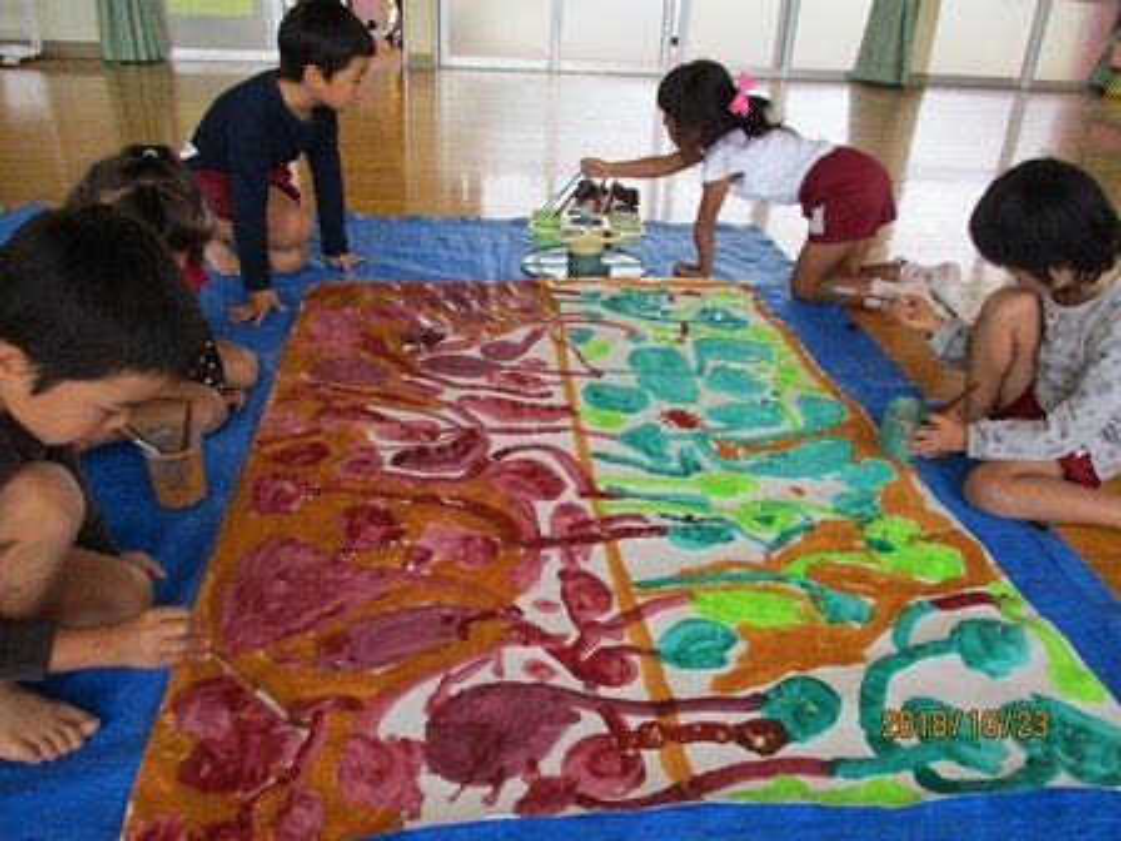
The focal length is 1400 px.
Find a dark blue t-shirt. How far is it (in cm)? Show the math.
Position in the image: (261, 151)
Opposite edges: (246, 81), (271, 286)
Size in pixels = √((271 - 246)² + (286 - 81)²) = 207 px
Physical size ≈ 38.3 cm
Depth = focal length × physical size / size in pixels = 1400 × 38.3 / 207 = 259.0 cm
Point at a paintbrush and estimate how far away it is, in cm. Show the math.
Position in the image: (253, 689)
Opposite edges: (206, 647), (304, 732)
Size in pixels = √((304 - 206)² + (732 - 647)²) = 130 px
Physical size ≈ 16.0 cm
Depth = focal length × physical size / size in pixels = 1400 × 16.0 / 130 = 172.3 cm
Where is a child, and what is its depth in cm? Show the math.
Position in the image: (766, 176)
Opposite edges: (659, 106), (869, 246)
Size in pixels = √((869 - 659)² + (246 - 106)²) = 252 px
Physical size ≈ 50.5 cm
Depth = focal length × physical size / size in pixels = 1400 × 50.5 / 252 = 280.6 cm
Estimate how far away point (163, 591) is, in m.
1.915
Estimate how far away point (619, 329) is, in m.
2.562
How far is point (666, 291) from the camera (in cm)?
272.9
